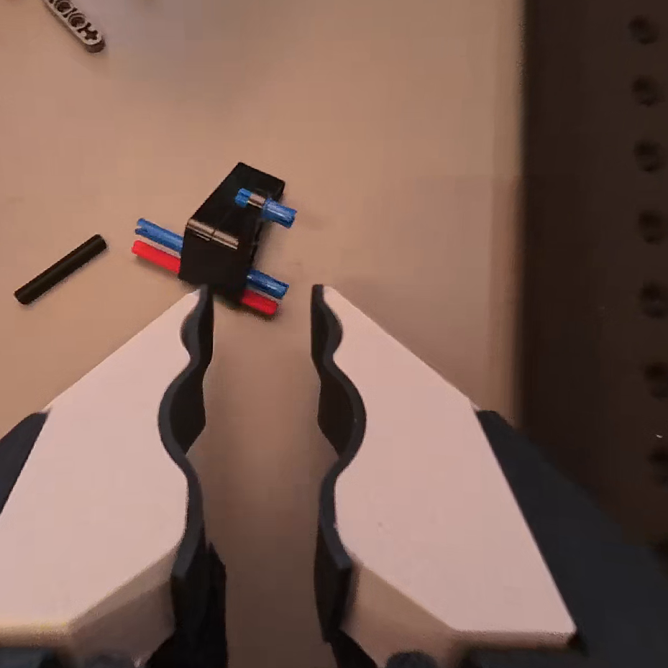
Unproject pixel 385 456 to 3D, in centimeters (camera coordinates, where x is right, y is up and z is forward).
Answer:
(0.7, -1.8, 8.6)

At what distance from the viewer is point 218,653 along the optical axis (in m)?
0.145

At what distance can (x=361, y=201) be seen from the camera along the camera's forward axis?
0.190m

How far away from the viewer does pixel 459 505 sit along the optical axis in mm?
80

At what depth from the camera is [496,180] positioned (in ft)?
0.648

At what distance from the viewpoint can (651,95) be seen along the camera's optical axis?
0.190 meters

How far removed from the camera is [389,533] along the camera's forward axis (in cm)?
7.4

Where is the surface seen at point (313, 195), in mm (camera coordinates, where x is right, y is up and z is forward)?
(-8, 44, 188)

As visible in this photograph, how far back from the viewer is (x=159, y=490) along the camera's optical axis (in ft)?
0.251

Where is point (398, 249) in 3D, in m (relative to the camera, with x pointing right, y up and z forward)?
(0.019, 0.026, 0.186)

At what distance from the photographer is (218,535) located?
0.506 feet

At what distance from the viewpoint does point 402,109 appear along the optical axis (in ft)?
0.660
